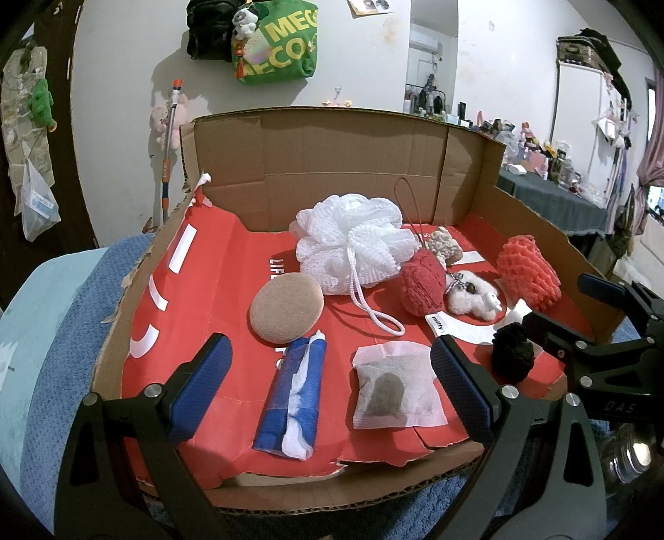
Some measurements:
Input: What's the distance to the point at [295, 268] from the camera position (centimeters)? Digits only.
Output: 23.6
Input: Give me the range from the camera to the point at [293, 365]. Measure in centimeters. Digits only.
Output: 13.8
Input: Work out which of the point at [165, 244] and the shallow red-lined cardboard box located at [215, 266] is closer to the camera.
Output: point at [165, 244]
